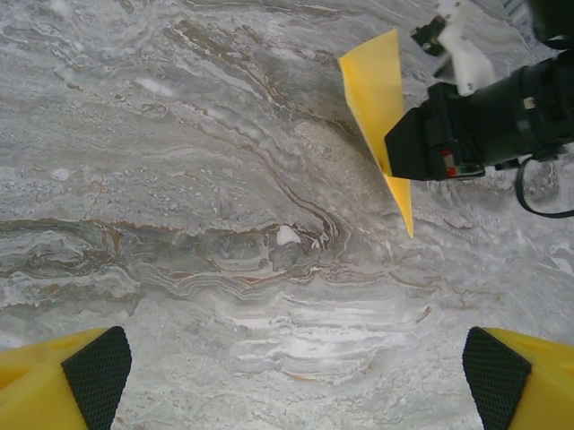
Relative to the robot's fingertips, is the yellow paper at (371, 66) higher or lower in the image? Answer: The yellow paper at (371, 66) is higher in the image.
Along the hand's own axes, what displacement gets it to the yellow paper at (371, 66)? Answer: The TCP reaches the yellow paper at (371, 66) after a tool-frame translation of 7.1 centimeters right, 5.6 centimeters up and 28.8 centimeters forward.
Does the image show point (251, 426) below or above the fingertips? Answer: Point (251, 426) appears below the fingertips in the image.
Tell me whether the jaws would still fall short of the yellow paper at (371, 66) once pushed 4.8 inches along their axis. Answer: Yes.
